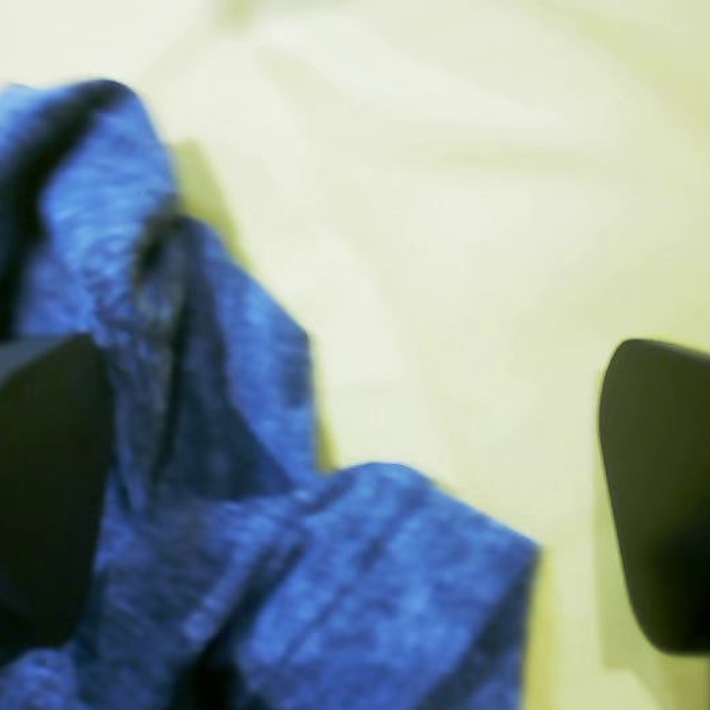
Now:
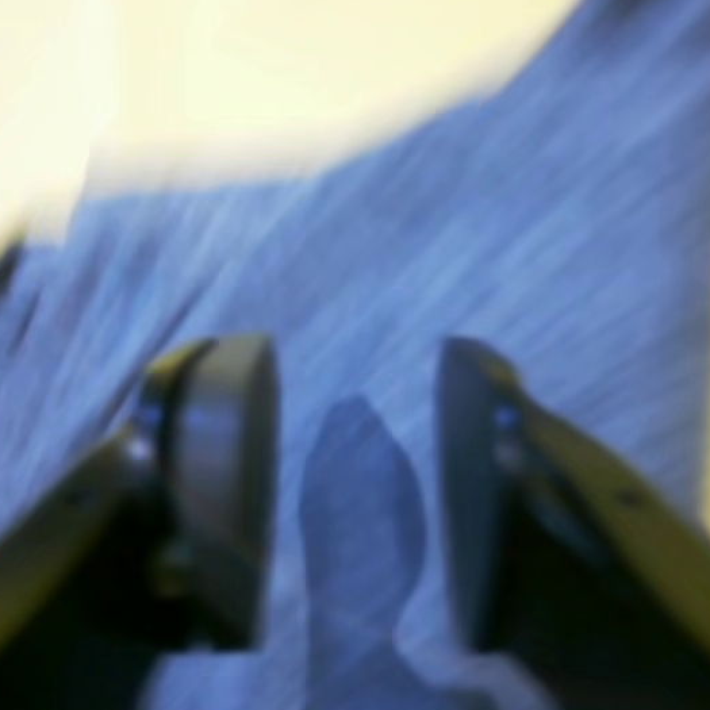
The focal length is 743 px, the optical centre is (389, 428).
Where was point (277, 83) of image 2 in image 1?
out of view
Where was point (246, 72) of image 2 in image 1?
out of view
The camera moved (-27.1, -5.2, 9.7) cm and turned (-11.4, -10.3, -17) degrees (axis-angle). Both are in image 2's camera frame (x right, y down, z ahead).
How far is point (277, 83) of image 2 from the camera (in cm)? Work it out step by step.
In image 1: out of view, so can't triangulate
Depth by eye ≈ 20.2 cm
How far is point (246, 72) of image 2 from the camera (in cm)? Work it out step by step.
In image 1: out of view, so can't triangulate
Depth by eye ≈ 20.7 cm
